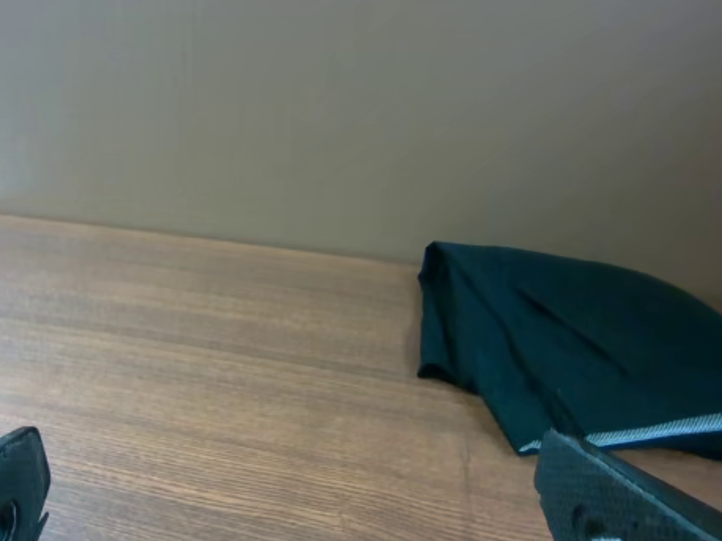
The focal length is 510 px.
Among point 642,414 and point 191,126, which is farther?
point 191,126

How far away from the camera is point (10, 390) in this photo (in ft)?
1.146

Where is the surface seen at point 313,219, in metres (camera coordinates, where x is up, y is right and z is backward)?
(0.062, -0.059, -0.617)

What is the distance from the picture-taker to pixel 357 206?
23.91 inches

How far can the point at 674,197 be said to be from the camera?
58.2 cm

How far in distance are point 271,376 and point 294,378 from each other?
0.75 inches

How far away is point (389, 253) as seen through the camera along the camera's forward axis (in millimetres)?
633

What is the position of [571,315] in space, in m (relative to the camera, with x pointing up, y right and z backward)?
(-0.039, 0.182, -0.467)

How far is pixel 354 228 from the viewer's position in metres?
0.621

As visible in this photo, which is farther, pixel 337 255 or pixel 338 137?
pixel 337 255

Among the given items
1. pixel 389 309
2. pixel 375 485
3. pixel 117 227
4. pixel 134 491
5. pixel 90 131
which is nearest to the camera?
pixel 134 491

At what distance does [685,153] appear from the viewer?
0.561 meters

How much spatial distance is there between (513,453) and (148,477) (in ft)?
0.802

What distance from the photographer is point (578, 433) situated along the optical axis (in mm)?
364

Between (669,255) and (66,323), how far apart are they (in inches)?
25.20

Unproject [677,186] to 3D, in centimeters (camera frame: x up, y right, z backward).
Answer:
(8.9, 33.2, -57.7)

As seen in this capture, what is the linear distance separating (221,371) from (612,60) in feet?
1.548

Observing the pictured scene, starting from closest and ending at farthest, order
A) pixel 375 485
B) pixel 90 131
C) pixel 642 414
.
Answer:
pixel 375 485 < pixel 642 414 < pixel 90 131

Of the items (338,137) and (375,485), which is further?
(338,137)

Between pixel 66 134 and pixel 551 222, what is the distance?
582 millimetres

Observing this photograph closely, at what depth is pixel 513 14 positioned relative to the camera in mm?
506

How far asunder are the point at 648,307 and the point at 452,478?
0.267 metres

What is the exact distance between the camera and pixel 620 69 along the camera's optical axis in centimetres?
52.5
